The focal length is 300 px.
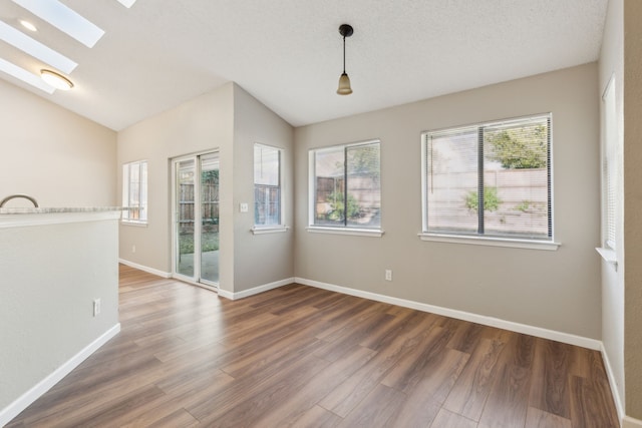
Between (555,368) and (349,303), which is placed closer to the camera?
(555,368)

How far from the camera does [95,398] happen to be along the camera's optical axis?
6.34 ft

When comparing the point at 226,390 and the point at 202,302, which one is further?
the point at 202,302

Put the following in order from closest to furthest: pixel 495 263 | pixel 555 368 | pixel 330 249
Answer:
pixel 555 368 → pixel 495 263 → pixel 330 249

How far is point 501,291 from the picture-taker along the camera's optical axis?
3.02 metres

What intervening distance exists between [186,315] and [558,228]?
3.86 m

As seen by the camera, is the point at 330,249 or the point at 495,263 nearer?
the point at 495,263

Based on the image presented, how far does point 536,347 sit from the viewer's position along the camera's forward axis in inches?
103

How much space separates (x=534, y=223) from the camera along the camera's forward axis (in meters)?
2.93

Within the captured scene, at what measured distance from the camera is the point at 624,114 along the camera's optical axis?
162cm

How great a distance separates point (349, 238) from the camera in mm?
4219

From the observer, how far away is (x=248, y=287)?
4125 mm

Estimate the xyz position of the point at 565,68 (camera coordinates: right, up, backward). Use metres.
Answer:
(2.17, 1.29, -2.69)

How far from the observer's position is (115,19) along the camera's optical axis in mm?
3049

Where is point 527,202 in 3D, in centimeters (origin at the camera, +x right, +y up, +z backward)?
(201, 11, -296)

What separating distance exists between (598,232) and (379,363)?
7.07 ft

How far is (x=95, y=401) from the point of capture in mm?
1901

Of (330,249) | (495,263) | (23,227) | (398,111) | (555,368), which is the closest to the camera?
(23,227)

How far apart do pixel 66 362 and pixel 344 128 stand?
3.75m

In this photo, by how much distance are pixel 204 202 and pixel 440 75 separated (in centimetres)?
363

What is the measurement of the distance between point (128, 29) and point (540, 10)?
3763 millimetres

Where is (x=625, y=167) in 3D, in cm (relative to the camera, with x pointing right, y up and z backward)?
(163, 25, -162)

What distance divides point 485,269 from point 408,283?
86cm
